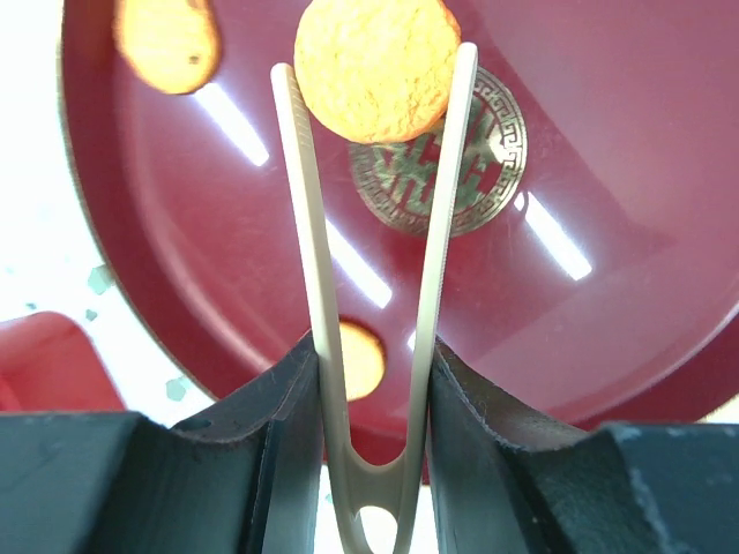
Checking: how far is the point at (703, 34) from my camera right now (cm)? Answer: 15.6 centimetres.
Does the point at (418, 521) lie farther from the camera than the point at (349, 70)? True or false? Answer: True.
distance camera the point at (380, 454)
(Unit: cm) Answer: 22.5 centimetres.
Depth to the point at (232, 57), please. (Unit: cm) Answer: 18.3 centimetres.
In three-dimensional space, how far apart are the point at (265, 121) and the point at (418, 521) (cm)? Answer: 22.2 centimetres.
